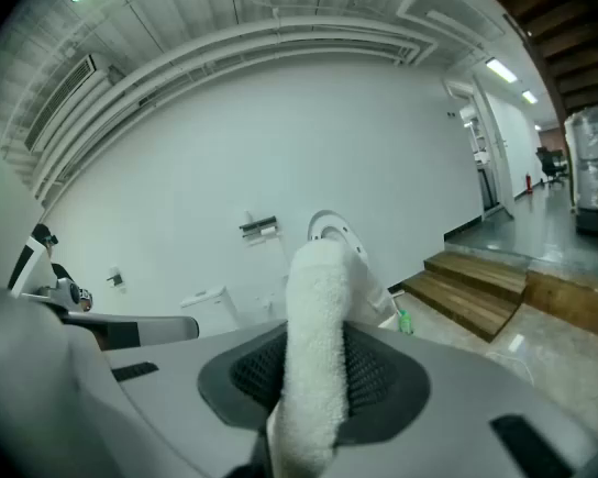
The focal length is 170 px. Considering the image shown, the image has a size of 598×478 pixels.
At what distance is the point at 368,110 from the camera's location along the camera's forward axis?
1.301 meters

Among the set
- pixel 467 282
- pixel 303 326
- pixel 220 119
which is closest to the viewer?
pixel 303 326

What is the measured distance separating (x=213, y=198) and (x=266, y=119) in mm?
813

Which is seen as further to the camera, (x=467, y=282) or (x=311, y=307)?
(x=467, y=282)

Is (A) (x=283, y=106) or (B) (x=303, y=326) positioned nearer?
(B) (x=303, y=326)

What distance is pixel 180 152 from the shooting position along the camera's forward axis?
1.240m

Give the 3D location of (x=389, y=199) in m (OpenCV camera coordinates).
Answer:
(0.839, -0.374, 1.392)

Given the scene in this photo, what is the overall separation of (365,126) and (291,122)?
687 millimetres

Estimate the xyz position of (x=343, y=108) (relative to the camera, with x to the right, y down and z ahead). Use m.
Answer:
(0.392, -1.231, 1.288)

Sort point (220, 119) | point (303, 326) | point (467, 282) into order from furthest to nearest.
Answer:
1. point (220, 119)
2. point (467, 282)
3. point (303, 326)

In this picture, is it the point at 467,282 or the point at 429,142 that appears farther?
the point at 429,142

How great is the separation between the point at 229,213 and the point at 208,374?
1.408 m

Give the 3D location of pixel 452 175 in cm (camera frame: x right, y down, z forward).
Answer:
(177.4, -76.3, 141.3)

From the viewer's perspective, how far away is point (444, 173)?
1.405 metres

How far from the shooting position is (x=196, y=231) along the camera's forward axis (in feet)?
4.320

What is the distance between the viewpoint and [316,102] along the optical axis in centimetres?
127.0

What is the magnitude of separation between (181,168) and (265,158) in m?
0.753

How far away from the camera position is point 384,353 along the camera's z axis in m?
0.057

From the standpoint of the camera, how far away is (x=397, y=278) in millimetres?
1471

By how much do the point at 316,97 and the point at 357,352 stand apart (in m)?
1.822

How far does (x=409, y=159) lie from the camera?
1.370 meters

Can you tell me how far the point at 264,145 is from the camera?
1.286 m

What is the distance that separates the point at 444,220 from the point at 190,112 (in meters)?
2.822
